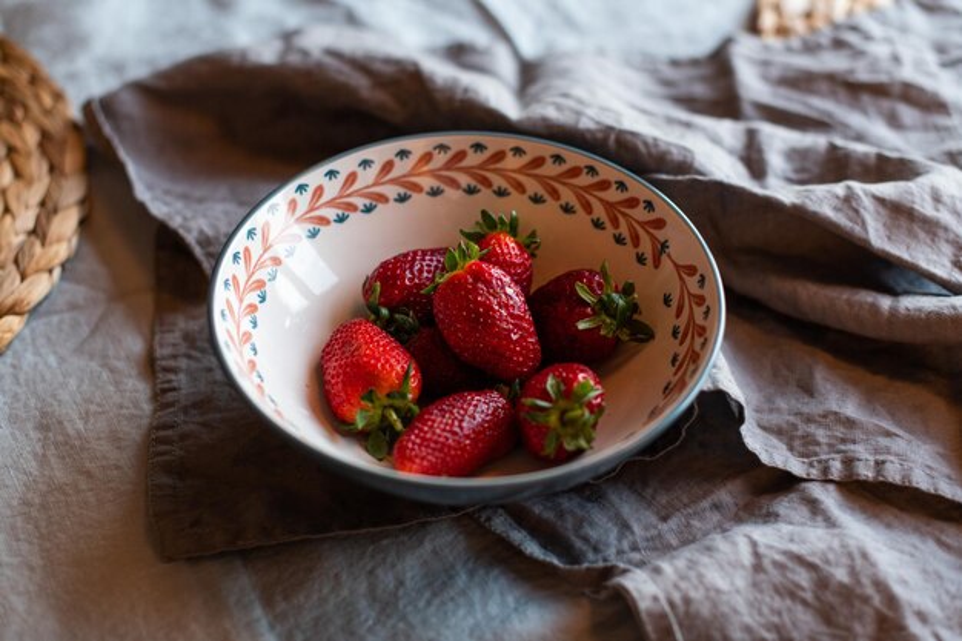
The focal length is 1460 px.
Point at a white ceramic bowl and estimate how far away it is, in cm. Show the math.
Position in the image: (426, 211)
Edge pixels: (214, 285), (721, 294)
Size in the image = √((721 - 214)² + (294 - 285)²) = 507 px
Actual size ≈ 17.8 cm
Depth = focal length · actual size / size in the image = 1460 · 17.8 / 507 = 51.3 cm
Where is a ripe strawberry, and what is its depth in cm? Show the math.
Position in the image: (369, 383)
Edge pixels: (348, 322), (389, 449)
Size in the image = √((389 - 348)² + (449 - 322)²) = 133 px
Actual size ≈ 4.3 cm
Depth = focal length · actual size / size in the image = 1460 · 4.3 / 133 = 47.2 cm
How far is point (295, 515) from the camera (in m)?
0.466
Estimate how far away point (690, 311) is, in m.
0.481
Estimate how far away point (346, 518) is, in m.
0.465
